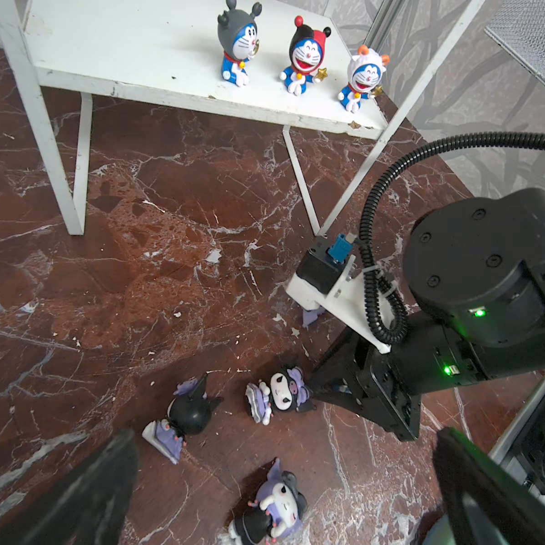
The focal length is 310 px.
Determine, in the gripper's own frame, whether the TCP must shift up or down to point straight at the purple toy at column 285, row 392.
down
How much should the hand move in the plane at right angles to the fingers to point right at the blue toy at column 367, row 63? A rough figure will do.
right 73 mm; up 119 mm
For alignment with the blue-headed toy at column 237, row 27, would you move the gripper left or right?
left
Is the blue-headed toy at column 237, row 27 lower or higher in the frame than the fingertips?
higher
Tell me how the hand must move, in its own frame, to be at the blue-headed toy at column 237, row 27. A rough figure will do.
left 31 mm; up 135 mm; forward 205 mm
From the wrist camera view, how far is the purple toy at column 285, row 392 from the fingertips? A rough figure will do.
about 193 mm
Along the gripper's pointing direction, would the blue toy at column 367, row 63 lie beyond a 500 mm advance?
nope
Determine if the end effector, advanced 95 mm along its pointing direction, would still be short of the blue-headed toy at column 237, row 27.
yep
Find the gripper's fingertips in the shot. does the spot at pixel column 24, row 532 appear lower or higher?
lower
